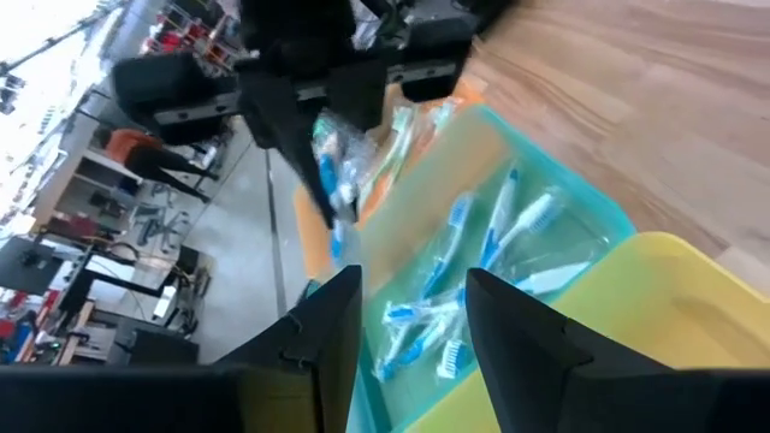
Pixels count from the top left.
1. Estimate from the photo: is the wrapped blue toothbrush located at (335, 162) within 6 cm of the gripper's fingertips in a straight line? Reply YES or NO.
NO.
2. in the picture, is the wrapped blue toothbrush located at (335, 162) down or up relative to the yellow tray located at (674, 302)?
Up.
3. To bring the yellow tray located at (674, 302) into line with the stationary gripper, toward which side of the picture should it be moved?
Left.
